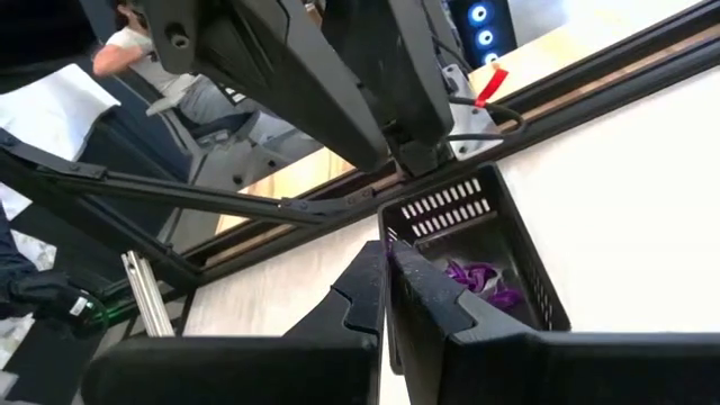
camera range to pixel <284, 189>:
22.6 inches
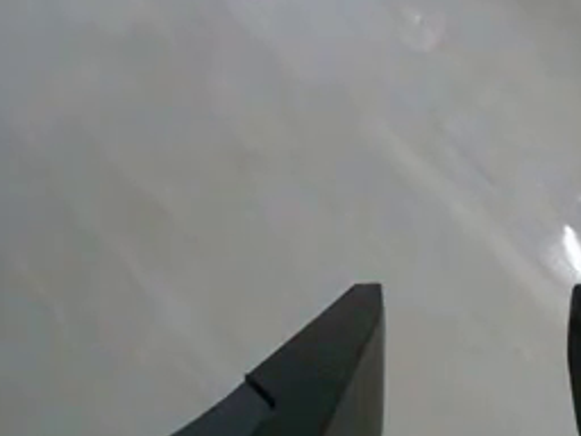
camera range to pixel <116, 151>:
13.5 inches
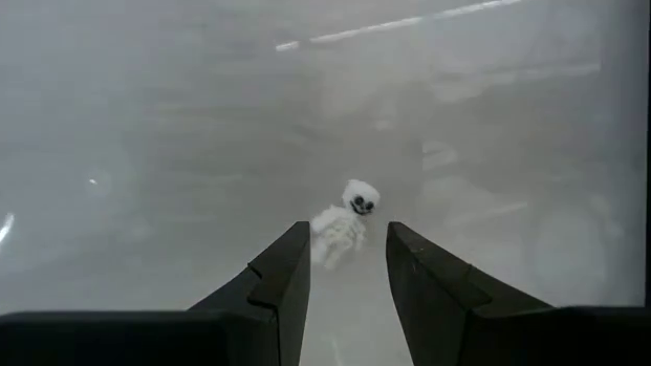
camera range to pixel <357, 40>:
4.6 inches
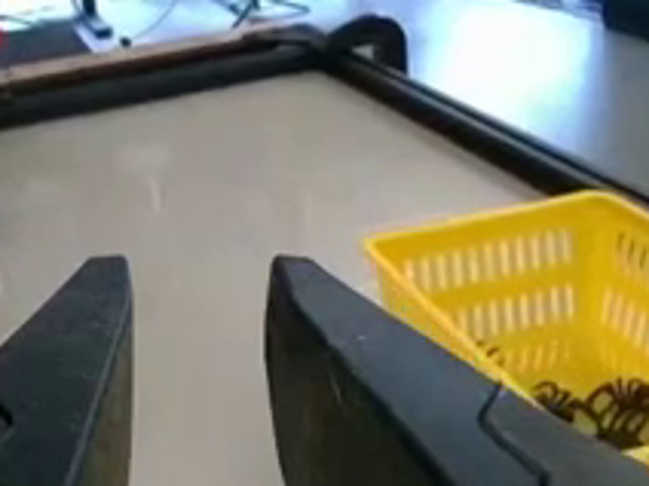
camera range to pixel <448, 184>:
25.0 inches
